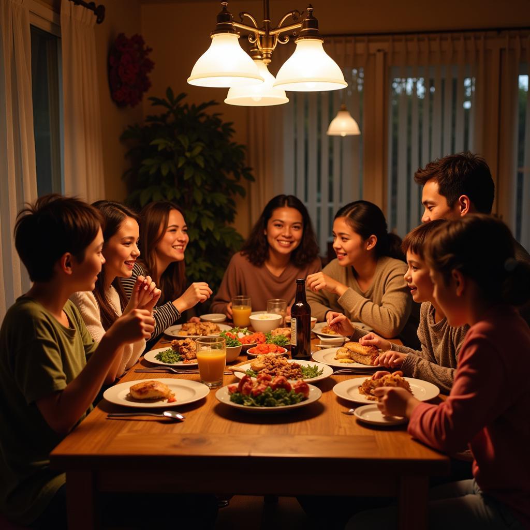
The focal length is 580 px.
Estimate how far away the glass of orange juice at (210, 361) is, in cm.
177.9
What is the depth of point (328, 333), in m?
2.619
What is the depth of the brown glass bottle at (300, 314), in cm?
208.0
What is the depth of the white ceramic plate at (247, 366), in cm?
185.7
